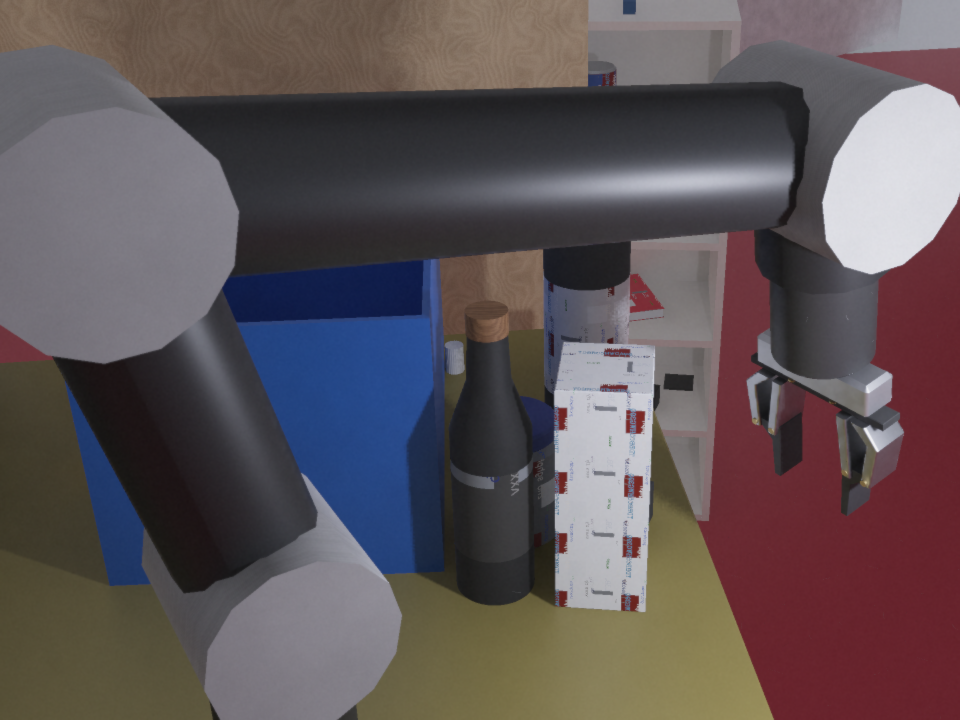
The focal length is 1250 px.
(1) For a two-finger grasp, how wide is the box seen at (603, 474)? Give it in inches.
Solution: 2.6 inches
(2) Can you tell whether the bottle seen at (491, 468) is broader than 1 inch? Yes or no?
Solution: Yes
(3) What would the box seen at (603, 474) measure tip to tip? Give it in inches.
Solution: 7.8 inches
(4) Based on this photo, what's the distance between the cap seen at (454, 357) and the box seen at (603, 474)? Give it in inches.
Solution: 15.6 inches
